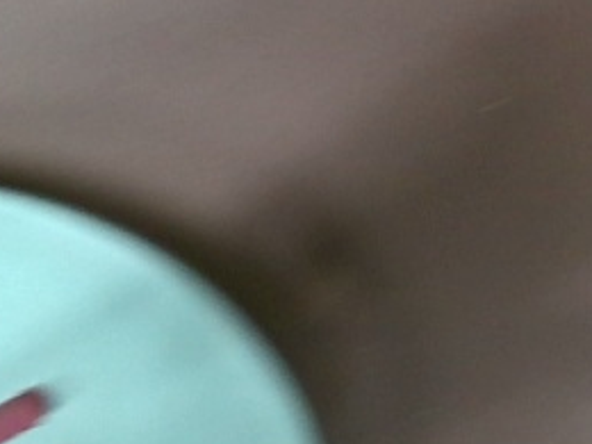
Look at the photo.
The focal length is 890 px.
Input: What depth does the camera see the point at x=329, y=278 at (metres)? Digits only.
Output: 0.248
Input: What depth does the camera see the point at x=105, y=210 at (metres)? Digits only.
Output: 0.244
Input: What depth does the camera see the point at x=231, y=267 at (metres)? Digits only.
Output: 0.248
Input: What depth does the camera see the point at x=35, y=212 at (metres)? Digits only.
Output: 0.220
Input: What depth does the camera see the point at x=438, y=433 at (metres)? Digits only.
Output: 0.267
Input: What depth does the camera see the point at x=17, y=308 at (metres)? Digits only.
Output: 0.249
